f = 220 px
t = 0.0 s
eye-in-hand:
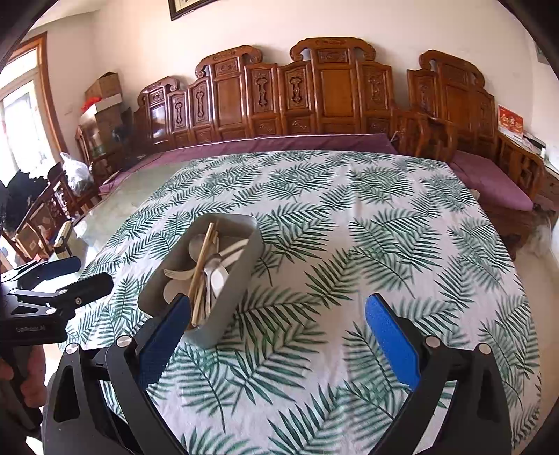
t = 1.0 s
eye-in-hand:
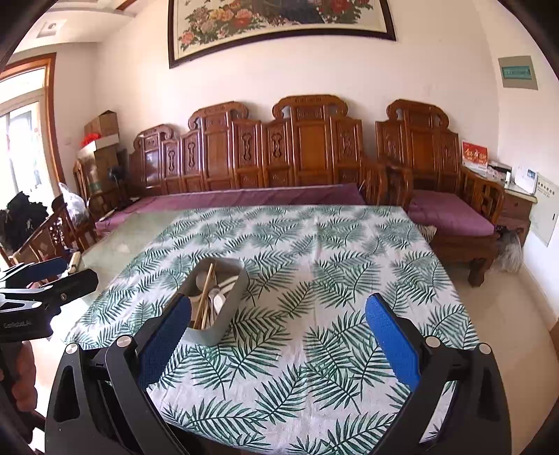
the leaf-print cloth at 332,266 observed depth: 523 mm
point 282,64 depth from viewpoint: 1176 mm
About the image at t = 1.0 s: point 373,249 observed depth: 563 mm
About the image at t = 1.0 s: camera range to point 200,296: 436 mm
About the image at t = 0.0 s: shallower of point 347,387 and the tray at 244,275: point 347,387
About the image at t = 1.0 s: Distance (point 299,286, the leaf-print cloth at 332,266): 105 mm
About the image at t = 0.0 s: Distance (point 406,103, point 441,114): 243 mm
